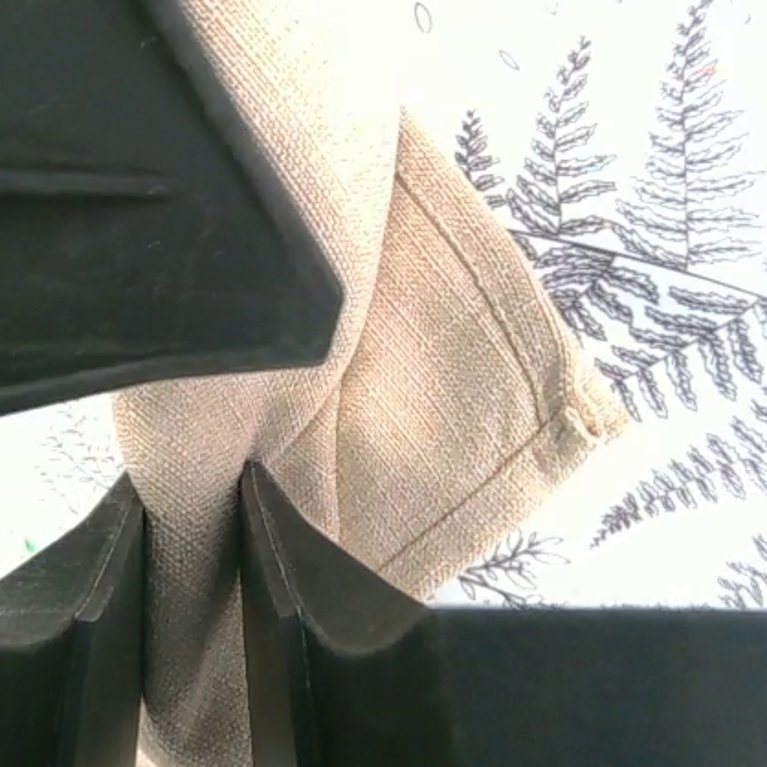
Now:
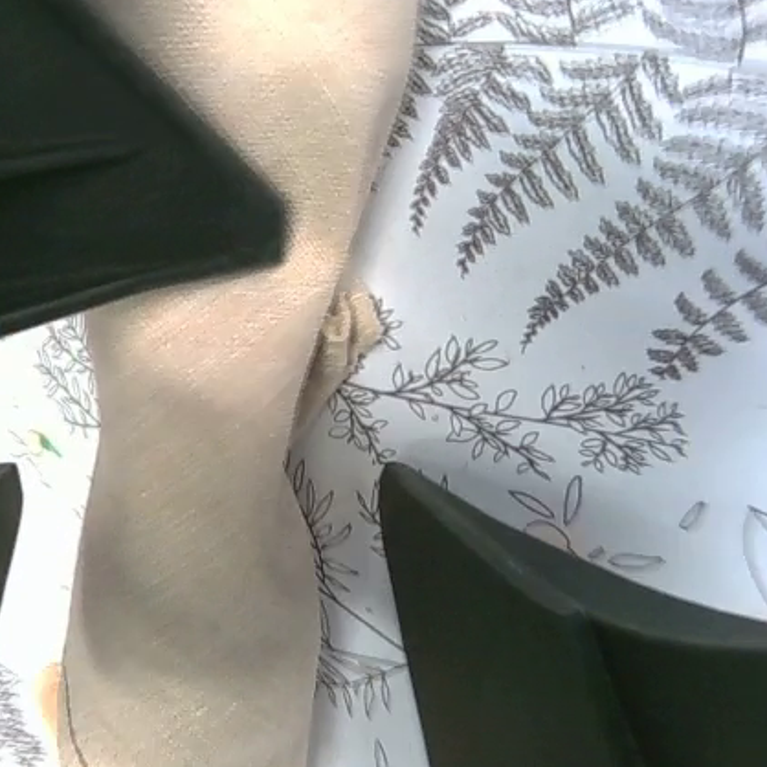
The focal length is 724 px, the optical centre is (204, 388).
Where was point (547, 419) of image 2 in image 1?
hidden
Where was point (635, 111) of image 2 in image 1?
[739, 351]
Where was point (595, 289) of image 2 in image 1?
[672, 508]
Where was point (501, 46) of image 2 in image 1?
[612, 257]
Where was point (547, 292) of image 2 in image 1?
[623, 503]
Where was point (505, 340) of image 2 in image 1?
[571, 540]
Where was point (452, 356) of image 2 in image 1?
[513, 545]
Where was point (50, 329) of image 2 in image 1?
[53, 428]
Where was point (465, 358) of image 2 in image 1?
[526, 549]
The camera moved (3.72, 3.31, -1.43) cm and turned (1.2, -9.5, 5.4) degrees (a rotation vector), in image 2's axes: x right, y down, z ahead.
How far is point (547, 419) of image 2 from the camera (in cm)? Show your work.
In image 1: hidden, so can't triangulate
Estimated depth ≈ 13.5 cm
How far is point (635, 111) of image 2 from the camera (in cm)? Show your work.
In image 1: (739, 351)
Lens distortion: too large to triangulate
Estimated depth ≈ 12.0 cm
